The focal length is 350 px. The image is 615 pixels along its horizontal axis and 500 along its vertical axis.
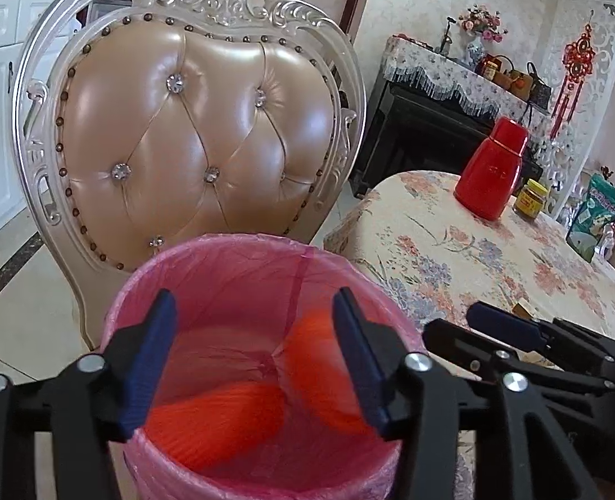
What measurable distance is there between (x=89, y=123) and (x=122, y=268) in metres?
0.223

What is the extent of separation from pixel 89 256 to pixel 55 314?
79.1 centimetres

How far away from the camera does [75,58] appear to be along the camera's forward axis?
28.4cm

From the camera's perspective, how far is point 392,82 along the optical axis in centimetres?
224.0

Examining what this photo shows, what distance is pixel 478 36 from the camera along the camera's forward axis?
217.0 cm

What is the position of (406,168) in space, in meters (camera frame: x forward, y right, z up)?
(2.500, 0.757, 0.593)

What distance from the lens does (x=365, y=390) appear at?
0.090 metres

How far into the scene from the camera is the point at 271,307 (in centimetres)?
35.8

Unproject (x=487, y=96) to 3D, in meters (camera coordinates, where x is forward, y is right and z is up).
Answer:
(2.267, 1.462, 1.130)

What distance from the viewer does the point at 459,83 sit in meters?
2.222

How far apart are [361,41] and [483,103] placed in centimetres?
108.3

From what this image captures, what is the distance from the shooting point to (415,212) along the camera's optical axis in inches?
24.68

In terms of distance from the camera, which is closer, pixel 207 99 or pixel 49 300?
pixel 207 99

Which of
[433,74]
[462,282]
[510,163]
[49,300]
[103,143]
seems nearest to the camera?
[103,143]

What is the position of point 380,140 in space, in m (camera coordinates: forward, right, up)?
(2.373, 0.539, 0.765)

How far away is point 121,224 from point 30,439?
0.407m

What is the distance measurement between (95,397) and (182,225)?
415mm

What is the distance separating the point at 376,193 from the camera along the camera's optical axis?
0.636 meters

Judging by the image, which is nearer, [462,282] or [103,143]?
[103,143]

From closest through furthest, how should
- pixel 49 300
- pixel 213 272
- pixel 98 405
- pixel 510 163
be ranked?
pixel 98 405, pixel 213 272, pixel 510 163, pixel 49 300

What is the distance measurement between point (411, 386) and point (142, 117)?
1.325 ft

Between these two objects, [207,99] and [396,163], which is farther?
[396,163]

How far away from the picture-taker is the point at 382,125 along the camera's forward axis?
2.291 meters
